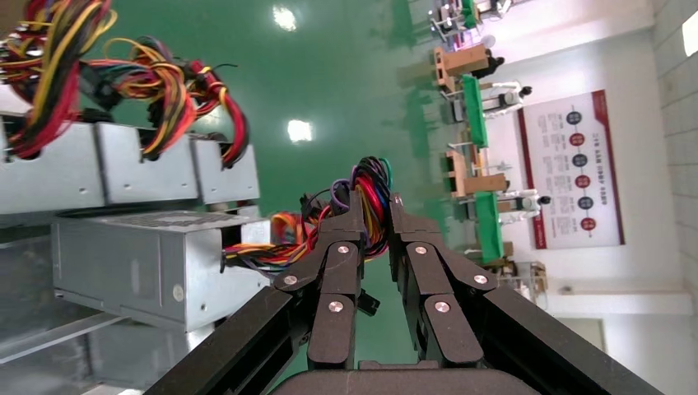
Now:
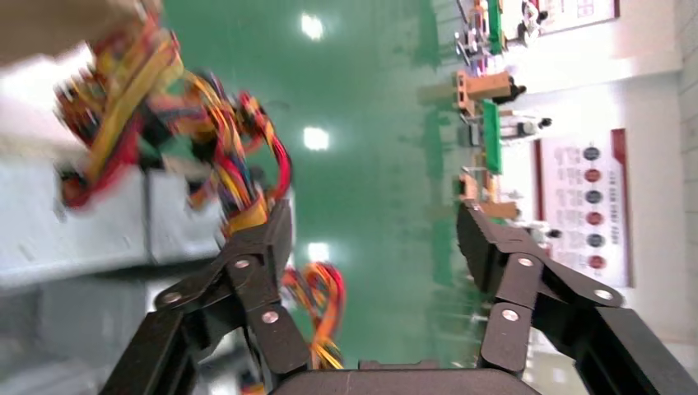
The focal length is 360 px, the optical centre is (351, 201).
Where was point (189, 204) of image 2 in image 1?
[144, 155]
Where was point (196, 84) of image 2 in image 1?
[138, 46]
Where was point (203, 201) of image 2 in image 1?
[158, 150]
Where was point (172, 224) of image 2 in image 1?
[128, 174]
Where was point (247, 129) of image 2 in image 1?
[200, 93]
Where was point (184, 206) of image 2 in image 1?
[140, 157]
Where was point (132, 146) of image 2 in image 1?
[71, 90]
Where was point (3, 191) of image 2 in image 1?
out of view
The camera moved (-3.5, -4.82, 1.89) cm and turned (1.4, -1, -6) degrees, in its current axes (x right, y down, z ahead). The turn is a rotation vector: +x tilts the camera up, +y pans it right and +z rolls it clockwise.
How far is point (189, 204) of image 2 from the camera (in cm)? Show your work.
Match in image 1: (144, 155)
Lens distortion: small
Corrected for the turn = (144, 155) rotated by (-1.4, 1, 6) degrees = (158, 144)
Shift in y = 144 − 204 = -60 px
Pixels from centre = 144 − 201 = -57 px
Depth = (focal length × move down − pixels from centre × move ahead) / shift = (360 × (-4.82) − (-57) × 1.89) / (-60) = (-1735.2 − (-107.73)) / (-60) = -1627.47 / (-60) = 27.1 cm
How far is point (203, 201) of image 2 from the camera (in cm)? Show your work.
Match in image 1: (158, 150)
Lens distortion: small
Corrected for the turn = (158, 150) rotated by (-1.4, 1, 6) degrees = (173, 140)
Shift in y = 140 − 201 = -61 px
Pixels from centre = 140 − 201 = -61 px
Depth = (focal length × move down − pixels from centre × move ahead) / shift = (360 × (-4.82) − (-61) × 1.89) / (-61) = (-1735.2 − (-115.29)) / (-61) = -1619.91 / (-61) = 26.6 cm
